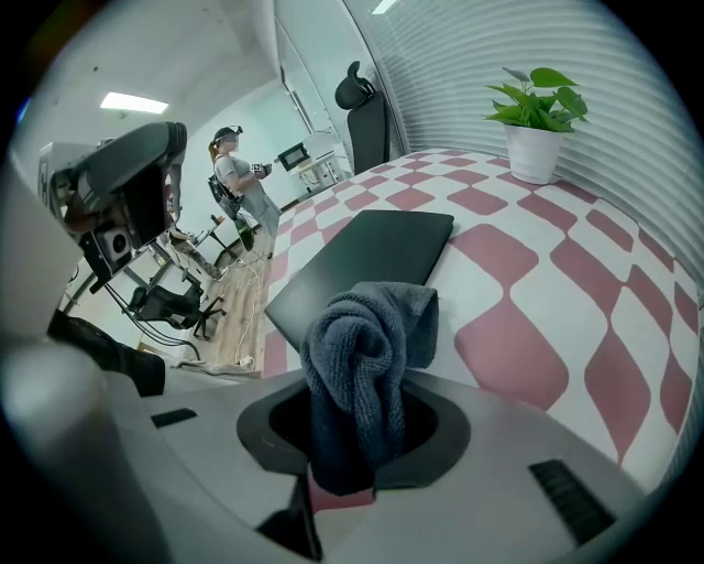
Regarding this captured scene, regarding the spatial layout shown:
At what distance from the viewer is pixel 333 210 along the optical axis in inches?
13.75

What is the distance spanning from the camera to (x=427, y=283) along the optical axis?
145mm

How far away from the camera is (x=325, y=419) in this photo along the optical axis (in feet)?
0.221

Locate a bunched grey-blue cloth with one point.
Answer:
[369,342]

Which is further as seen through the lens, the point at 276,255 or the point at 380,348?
the point at 276,255

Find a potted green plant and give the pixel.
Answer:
(537, 121)

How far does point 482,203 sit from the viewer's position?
18.8cm

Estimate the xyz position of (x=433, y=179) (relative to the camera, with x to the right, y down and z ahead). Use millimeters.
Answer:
(166, -211, 288)

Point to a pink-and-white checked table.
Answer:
(527, 277)

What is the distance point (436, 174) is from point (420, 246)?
262mm

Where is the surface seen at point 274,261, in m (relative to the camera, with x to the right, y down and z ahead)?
(-0.150, -0.039, 0.297)

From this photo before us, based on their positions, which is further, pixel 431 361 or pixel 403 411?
pixel 431 361

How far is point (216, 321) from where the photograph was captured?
174.0 centimetres

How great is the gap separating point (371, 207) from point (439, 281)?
0.208m

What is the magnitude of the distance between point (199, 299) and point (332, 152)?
7.402ft

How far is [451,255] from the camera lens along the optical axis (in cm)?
15.5

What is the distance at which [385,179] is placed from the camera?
376 mm

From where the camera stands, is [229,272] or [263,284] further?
[229,272]

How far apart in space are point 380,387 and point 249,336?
1.641 metres

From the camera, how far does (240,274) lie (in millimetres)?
2269
